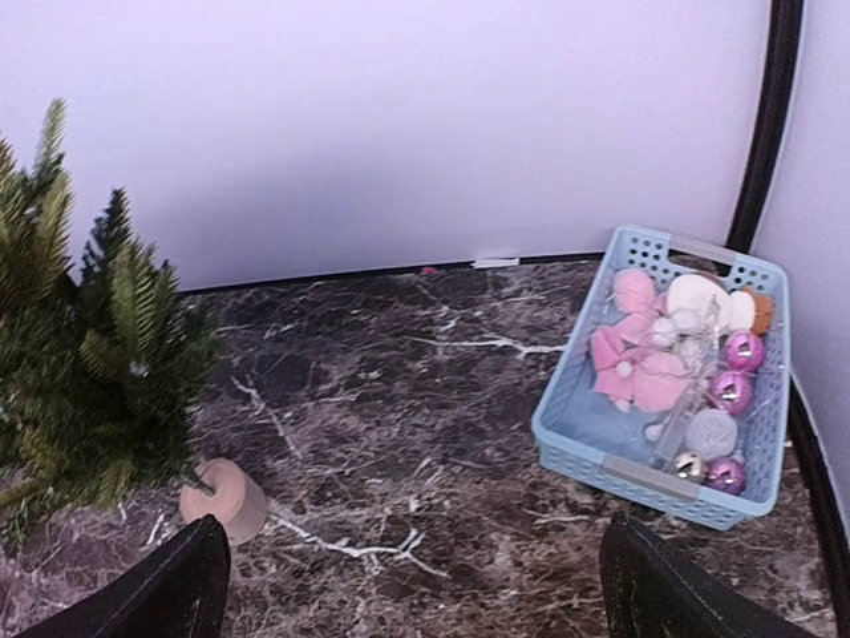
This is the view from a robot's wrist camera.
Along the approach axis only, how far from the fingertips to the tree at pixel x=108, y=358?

The tree at pixel x=108, y=358 is 0.129 meters ahead.

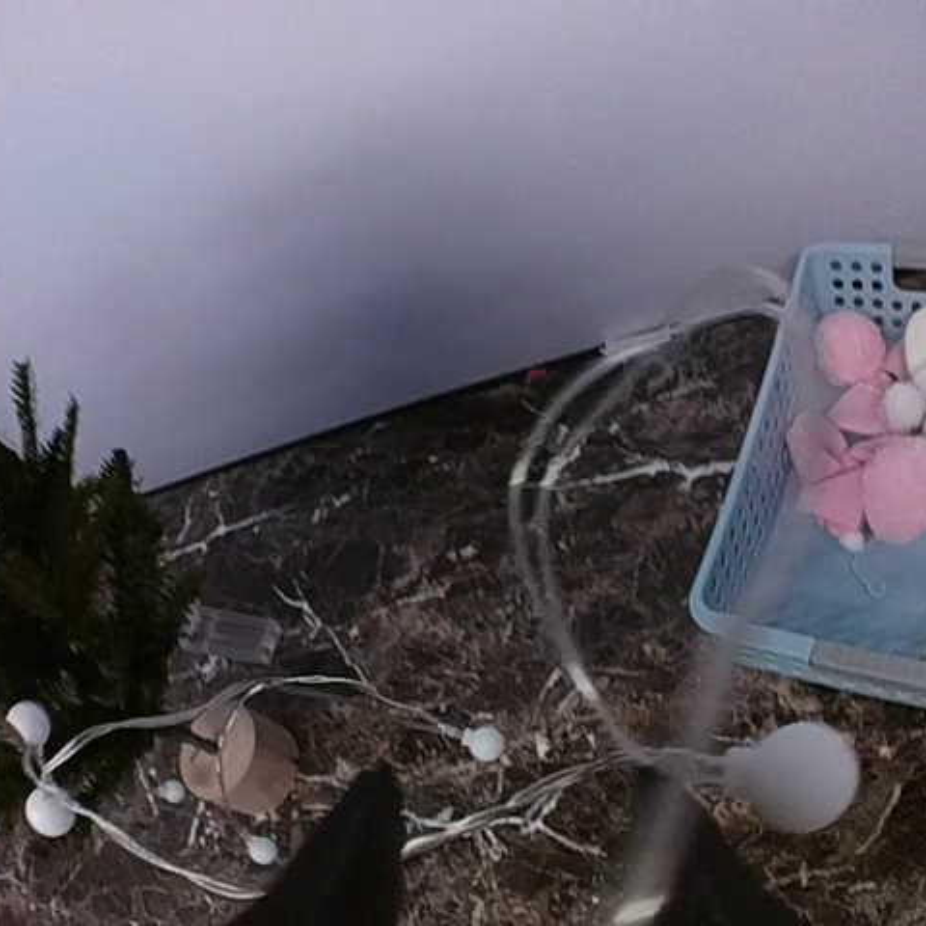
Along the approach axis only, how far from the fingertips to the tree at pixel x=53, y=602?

The tree at pixel x=53, y=602 is 0.141 meters ahead.

